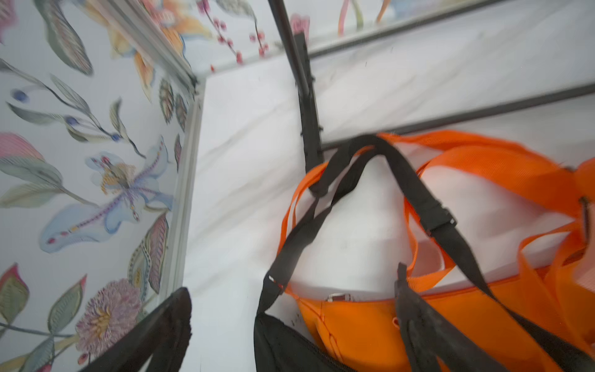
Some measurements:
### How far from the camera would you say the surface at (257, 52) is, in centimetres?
45.7 cm

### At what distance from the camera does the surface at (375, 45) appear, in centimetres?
37.0 cm

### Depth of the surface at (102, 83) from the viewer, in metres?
0.321 m

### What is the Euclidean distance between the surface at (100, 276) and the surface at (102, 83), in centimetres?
27.0 cm

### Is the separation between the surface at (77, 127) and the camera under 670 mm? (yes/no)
yes

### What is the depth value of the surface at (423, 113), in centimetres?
31.0 cm

